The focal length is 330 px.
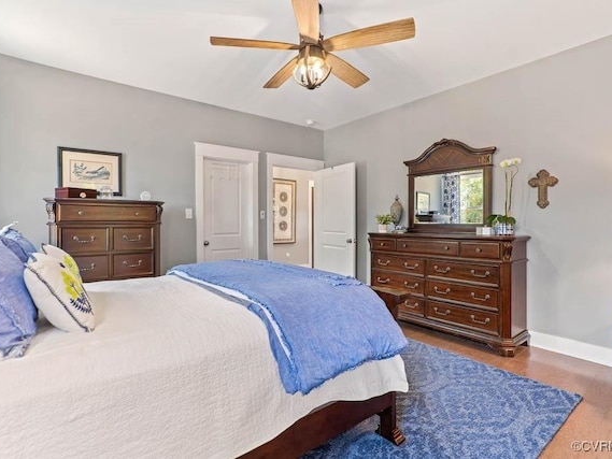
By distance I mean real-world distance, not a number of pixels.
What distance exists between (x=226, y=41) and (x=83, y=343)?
1965 millimetres

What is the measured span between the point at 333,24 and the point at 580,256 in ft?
9.29

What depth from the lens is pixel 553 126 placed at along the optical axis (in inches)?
122

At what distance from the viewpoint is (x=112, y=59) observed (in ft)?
9.81

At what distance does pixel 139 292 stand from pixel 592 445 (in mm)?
2512

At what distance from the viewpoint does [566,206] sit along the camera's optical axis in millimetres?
3034

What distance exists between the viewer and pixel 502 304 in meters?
2.98

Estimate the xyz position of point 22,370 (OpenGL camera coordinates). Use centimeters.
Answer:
(-77, -38, -87)

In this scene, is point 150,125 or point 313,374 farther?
point 150,125

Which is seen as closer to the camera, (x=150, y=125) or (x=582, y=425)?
(x=582, y=425)

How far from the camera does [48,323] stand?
3.99 ft

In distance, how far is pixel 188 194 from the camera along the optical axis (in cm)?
398

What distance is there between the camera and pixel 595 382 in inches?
98.7

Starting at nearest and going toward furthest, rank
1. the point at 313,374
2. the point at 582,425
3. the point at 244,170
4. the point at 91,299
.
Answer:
1. the point at 313,374
2. the point at 91,299
3. the point at 582,425
4. the point at 244,170

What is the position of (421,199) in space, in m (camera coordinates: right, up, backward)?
(1.36, 0.36, -4.02)

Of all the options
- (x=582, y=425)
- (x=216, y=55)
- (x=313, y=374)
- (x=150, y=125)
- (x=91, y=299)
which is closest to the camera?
(x=313, y=374)

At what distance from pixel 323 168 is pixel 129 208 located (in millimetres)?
3076

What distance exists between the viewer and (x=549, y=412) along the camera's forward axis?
6.82 feet

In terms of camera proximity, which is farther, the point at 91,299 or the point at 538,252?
the point at 538,252

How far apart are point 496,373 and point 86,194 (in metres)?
3.68

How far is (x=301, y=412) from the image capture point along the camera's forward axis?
1342 millimetres

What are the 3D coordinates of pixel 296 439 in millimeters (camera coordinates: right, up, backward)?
(-42, -865, -1374)

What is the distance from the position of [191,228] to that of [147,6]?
7.67 ft
